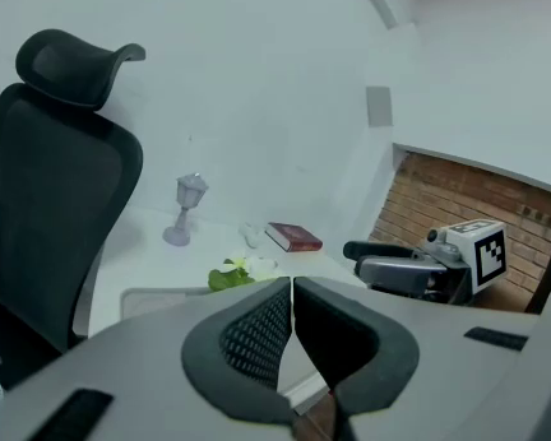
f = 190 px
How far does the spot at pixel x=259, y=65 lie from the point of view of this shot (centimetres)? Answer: 51 cm
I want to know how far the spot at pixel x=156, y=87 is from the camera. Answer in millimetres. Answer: 406 mm
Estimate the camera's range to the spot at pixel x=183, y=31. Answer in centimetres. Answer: 35 cm
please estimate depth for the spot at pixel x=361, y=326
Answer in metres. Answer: 0.06 m
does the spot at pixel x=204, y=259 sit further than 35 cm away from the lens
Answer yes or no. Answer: yes
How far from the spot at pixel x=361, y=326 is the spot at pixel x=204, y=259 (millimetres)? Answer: 474 mm
